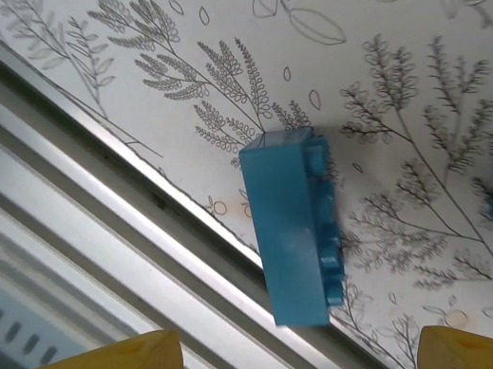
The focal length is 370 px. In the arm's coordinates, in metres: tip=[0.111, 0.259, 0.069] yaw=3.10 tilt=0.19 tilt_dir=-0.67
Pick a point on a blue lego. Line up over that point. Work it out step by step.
Blue lego: pixel (293, 228)
Going straight down, the gripper lands at: (312, 282)
Gap right in the picture: about -0.006 m
Gap up in the picture: about 0.020 m
Picture right, in the arm's axes = (cos(yaw), sin(yaw)) = (cos(3.10), sin(3.10)) = (-0.999, 0.042)
Picture up, in the arm's axes = (-sin(yaw), cos(yaw)) = (-0.042, -0.999)
Move = gap right * picture right + gap up * picture up = -0.006 * (-0.999, 0.042) + 0.020 * (-0.042, -0.999) = (0.005, -0.020) m
New position = tip + move = (0.111, 0.259) + (0.005, -0.020) = (0.116, 0.239) m
Length of the move = sqrt(0.005^2 + (-0.020)^2) = 0.021 m
Lined up before moving (within 0.02 m)? 0.021 >= 0.02, so no
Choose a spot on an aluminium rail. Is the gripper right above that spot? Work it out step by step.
Aluminium rail: pixel (123, 232)
Going straight down, the gripper lands at: (312, 282)
Gap right in the picture: about -0.088 m
Gap up in the picture: about 0.000 m
Picture right, in the arm's axes = (cos(yaw), sin(yaw)) = (cos(3.10), sin(3.10)) = (-0.999, 0.042)
Picture up, in the arm's axes = (-sin(yaw), cos(yaw)) = (-0.042, -0.999)
Move = gap right * picture right + gap up * picture up = -0.088 * (-0.999, 0.042) + 0.000 * (-0.042, -0.999) = (0.088, -0.004) m
New position = tip + move = (0.111, 0.259) + (0.088, -0.004) = (0.199, 0.255) m
Length of the move = sqrt(0.088^2 + (-0.004)^2) = 0.088 m
Lined up (within 0.02 m)? 0.088 >= 0.02, so no
